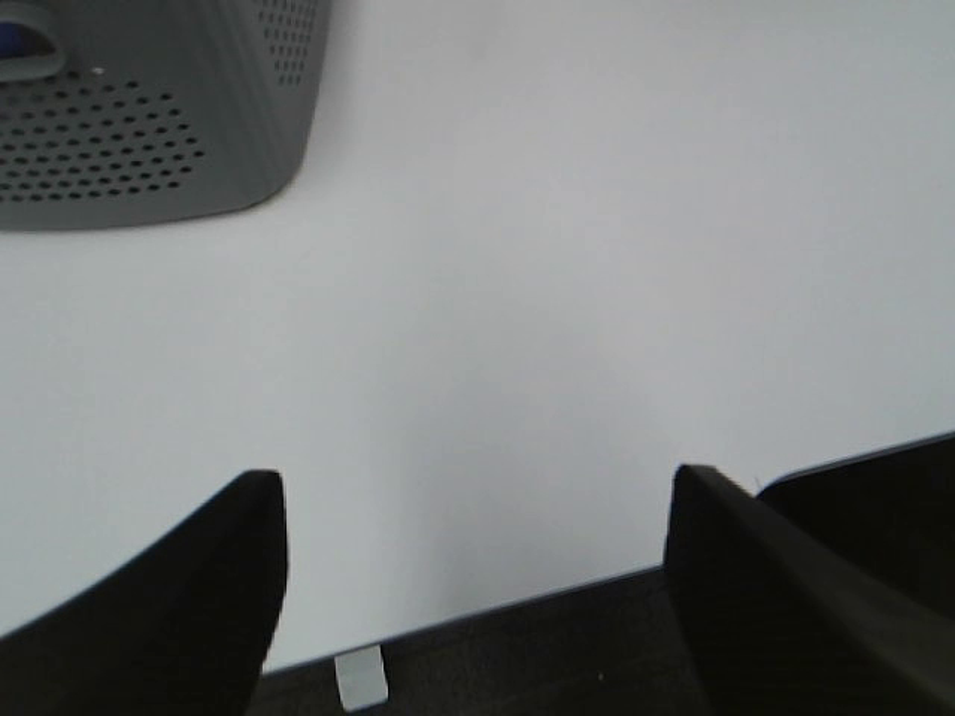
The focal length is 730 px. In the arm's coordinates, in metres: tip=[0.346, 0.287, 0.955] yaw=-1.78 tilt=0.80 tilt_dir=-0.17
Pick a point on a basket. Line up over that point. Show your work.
Basket: at (149, 118)
Going straight down, the gripper lands at: (485, 614)
Offset right in the picture: about -0.156 m
Offset up in the picture: about 0.211 m
Picture right, in the arm's axes = (cos(yaw), sin(yaw)) = (cos(-1.78), sin(-1.78)) = (-0.208, -0.978)
Picture up, in the arm's axes = (-sin(yaw), cos(yaw)) = (0.978, -0.208)
Move = offset right * picture right + offset up * picture up = -0.156 * (-0.208, -0.978) + 0.211 * (0.978, -0.208) = (0.239, 0.109) m
Target = tip + move = (0.346, 0.287) + (0.239, 0.109) = (0.585, 0.396) m
Distance to move = sqrt(0.239^2 + 0.109^2) = 0.263 m
Lined up already (within 0.02 m)? 0.263 >= 0.02, so no
